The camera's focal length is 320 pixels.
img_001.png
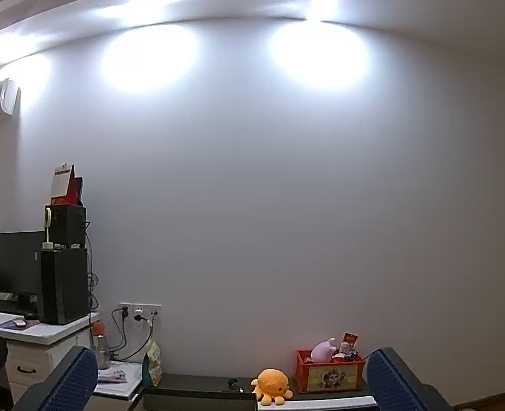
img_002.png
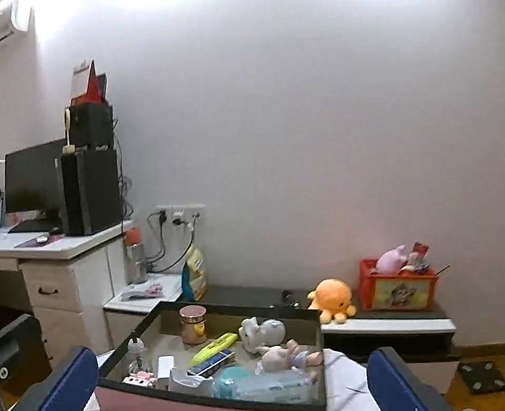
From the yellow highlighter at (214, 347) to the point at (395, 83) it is 4.4 feet.
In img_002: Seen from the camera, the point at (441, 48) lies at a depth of 4.0 feet.
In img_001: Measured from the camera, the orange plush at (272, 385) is 4.1 feet away.
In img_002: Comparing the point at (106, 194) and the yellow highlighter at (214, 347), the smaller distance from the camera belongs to the yellow highlighter at (214, 347).
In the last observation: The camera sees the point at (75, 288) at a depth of 3.4 feet.
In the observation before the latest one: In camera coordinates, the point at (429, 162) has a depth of 5.7 feet.
